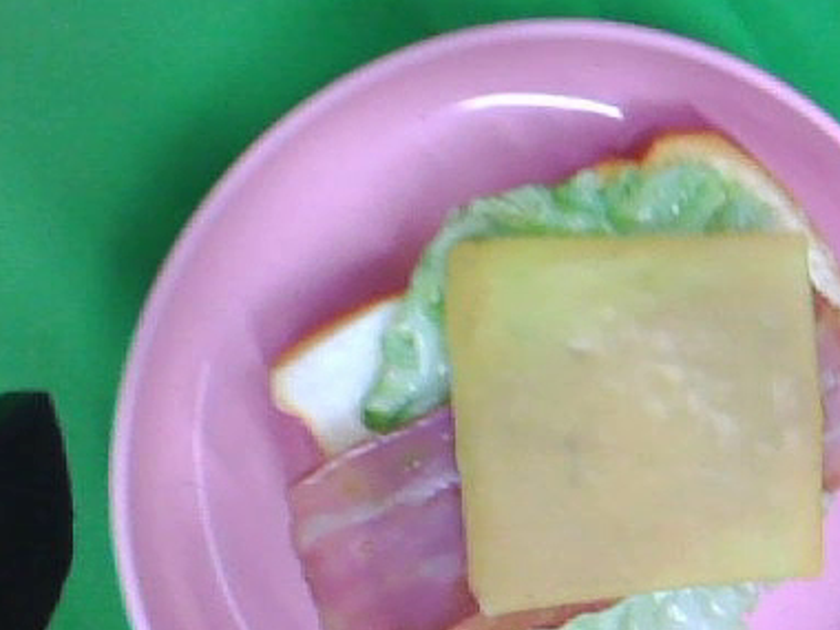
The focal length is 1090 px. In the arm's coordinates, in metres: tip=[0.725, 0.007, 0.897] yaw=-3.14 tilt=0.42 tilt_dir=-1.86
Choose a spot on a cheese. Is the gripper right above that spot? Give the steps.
Cheese: pixel (635, 390)
Going straight down, the gripper lands at: (421, 330)
Offset right in the image ≈ 0.047 m
Offset up in the image ≈ -0.012 m
Image right, in the arm's axes = (cos(yaw), sin(yaw)) = (cos(-3.14), sin(-3.14)) = (-1.000, -0.002)
Image up, in the arm's axes = (-sin(yaw), cos(yaw)) = (0.002, -1.000)
Move = offset right × image right + offset up × image up = 0.047 × (-1.000, -0.002) + (-0.012) × (0.002, -1.000) = (-0.047, 0.012) m
Goal = tip + move = (0.725, 0.007) + (-0.047, 0.012) = (0.678, 0.019) m
Length of the move = √((-0.047)² + 0.012²) = 0.049 m
Lined up (within 0.02 m)? 0.049 ≥ 0.02, so no
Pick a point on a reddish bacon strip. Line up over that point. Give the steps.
Reddish bacon strip: pixel (381, 544)
Going straight down, the gripper lands at: (421, 330)
Offset right in the image ≈ -0.009 m
Offset up in the image ≈ -0.047 m
Image right, in the arm's axes = (cos(yaw), sin(yaw)) = (cos(-3.14), sin(-3.14)) = (-1.000, -0.002)
Image up, in the arm's axes = (-sin(yaw), cos(yaw)) = (0.002, -1.000)
Move = offset right × image right + offset up × image up = -0.009 × (-1.000, -0.002) + (-0.047) × (0.002, -1.000) = (0.009, 0.047) m
Goal = tip + move = (0.725, 0.007) + (0.009, 0.047) = (0.734, 0.054) m
Length of the move = √(0.009² + 0.047²) = 0.048 m
Lined up to begin with (within 0.02 m)? 0.048 ≥ 0.02, so no
